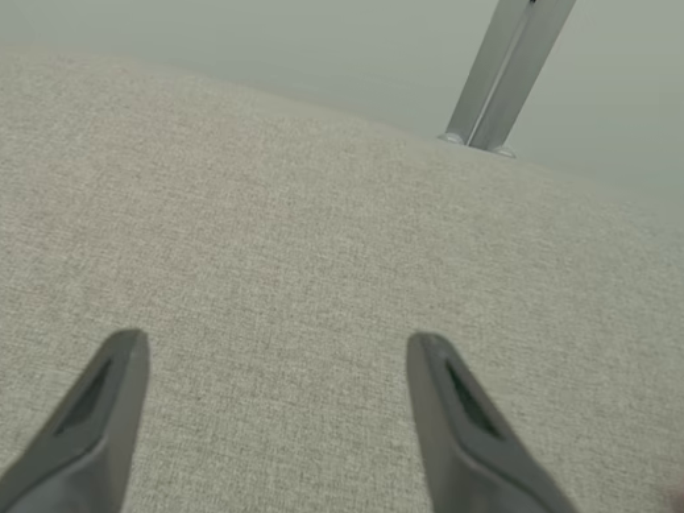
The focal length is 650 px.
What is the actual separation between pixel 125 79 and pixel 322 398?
29.4 centimetres

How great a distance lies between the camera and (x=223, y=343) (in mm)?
259

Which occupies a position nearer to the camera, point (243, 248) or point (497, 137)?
point (243, 248)

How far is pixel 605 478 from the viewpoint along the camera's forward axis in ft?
0.848

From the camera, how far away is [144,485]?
0.668 ft

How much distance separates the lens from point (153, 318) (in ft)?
0.852

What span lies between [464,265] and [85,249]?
19.0 cm

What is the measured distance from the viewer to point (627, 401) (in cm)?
29.5

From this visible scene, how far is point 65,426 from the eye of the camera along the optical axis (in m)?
0.080

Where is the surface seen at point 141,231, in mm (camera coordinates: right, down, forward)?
(-96, -13, 301)

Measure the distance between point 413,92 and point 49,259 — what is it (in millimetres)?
604

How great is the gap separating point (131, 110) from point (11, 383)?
0.226 meters

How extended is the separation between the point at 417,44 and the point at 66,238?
1.898ft

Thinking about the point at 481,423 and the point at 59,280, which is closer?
the point at 481,423

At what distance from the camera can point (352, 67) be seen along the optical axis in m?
0.788

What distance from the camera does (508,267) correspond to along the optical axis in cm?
35.6

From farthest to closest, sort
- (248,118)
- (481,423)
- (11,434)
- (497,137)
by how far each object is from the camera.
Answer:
(497,137), (248,118), (11,434), (481,423)

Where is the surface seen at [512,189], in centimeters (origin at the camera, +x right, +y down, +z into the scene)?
(10.9, -4.3, 44.1)

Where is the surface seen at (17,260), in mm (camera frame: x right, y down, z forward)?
(-141, 1, 266)

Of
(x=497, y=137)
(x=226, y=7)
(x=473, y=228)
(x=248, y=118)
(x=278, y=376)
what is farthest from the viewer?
(x=497, y=137)

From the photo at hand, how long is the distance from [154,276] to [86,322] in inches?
1.59

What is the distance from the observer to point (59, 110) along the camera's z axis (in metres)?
0.378
